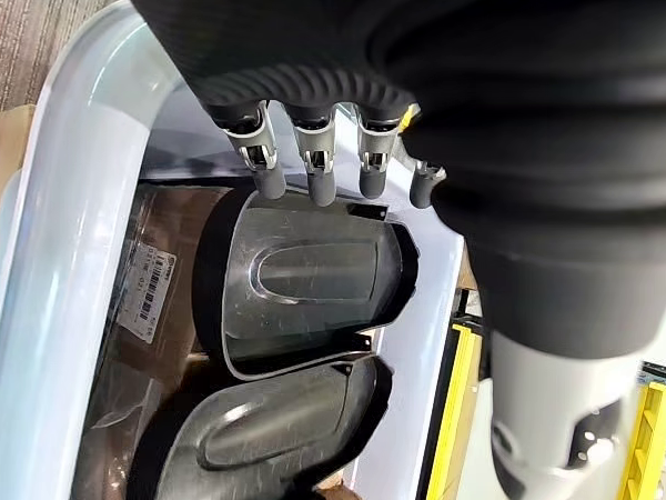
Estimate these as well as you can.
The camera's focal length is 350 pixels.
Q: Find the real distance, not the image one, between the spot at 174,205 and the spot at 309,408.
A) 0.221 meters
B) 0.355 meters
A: A
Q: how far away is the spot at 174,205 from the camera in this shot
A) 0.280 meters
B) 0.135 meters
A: A
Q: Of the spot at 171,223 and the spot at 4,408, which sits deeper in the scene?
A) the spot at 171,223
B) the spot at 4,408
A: A
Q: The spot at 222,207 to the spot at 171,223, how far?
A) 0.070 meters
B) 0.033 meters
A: A
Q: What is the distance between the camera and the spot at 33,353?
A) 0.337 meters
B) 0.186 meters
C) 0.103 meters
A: C
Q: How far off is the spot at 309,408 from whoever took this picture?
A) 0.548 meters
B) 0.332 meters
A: B
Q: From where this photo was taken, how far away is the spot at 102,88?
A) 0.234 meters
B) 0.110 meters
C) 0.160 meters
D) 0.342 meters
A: B
